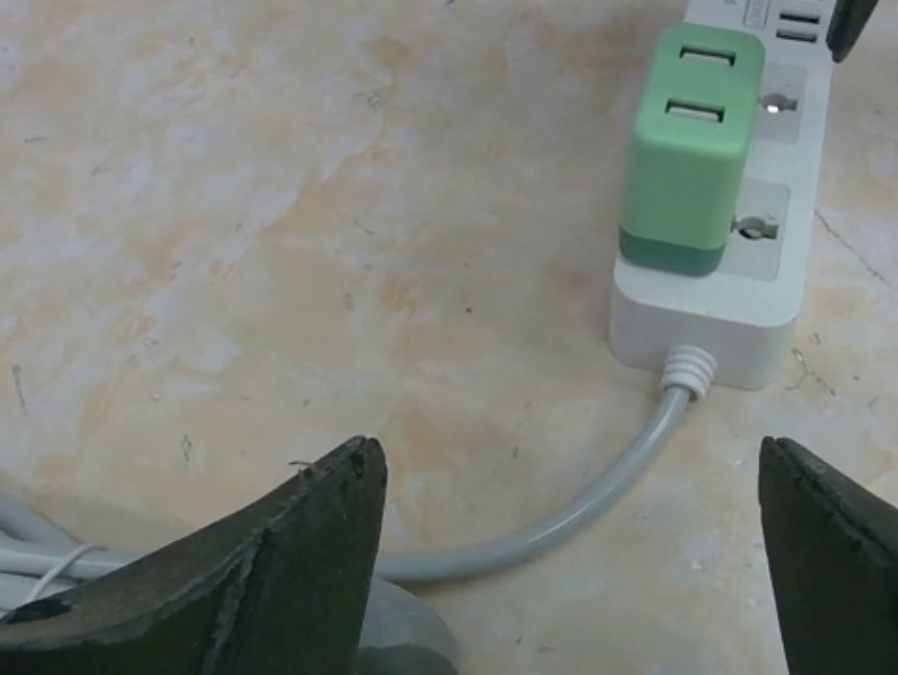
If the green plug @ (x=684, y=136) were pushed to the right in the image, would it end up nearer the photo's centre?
no
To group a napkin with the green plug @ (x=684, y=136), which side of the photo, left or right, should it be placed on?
right
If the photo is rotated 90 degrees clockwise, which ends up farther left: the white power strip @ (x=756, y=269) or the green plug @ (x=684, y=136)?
the white power strip
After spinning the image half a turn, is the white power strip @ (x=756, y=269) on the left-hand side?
yes
